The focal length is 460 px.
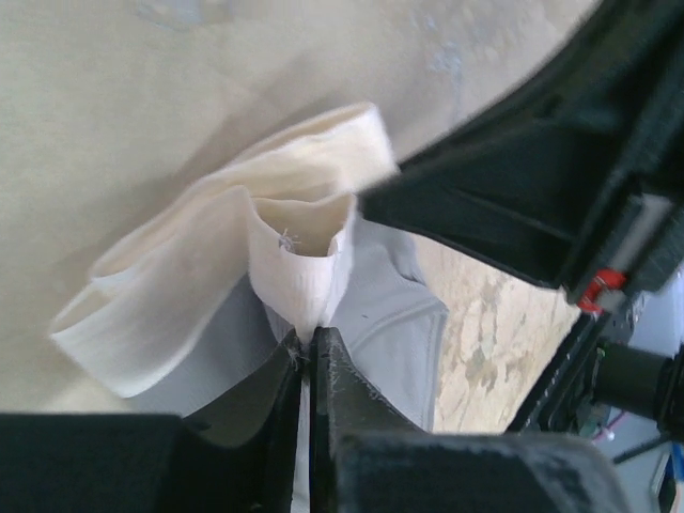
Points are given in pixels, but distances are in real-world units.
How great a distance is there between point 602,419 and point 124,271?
1.668 feet

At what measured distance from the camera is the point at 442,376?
0.996 ft

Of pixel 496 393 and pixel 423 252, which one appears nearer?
pixel 423 252

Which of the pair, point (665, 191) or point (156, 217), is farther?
point (156, 217)

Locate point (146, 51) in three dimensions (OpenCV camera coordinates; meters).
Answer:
(-0.067, -0.070, 0.157)

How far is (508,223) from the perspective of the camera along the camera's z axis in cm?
17.0

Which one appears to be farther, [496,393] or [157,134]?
[496,393]

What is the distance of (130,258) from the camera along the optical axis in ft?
0.516

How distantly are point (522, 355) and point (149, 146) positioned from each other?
12.92 inches

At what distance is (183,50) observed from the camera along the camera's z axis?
6.49 inches

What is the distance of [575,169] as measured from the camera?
148 mm

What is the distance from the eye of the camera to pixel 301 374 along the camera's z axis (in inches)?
4.51

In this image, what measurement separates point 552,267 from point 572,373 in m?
0.315

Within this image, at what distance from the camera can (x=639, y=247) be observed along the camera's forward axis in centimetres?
13.7

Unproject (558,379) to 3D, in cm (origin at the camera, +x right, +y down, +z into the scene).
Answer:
(20.1, 11.4, 42.3)

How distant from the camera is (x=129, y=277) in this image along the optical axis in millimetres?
156

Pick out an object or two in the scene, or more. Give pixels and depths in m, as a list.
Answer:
- waistband [309,266]: 0.126 m

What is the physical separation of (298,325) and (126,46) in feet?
0.360
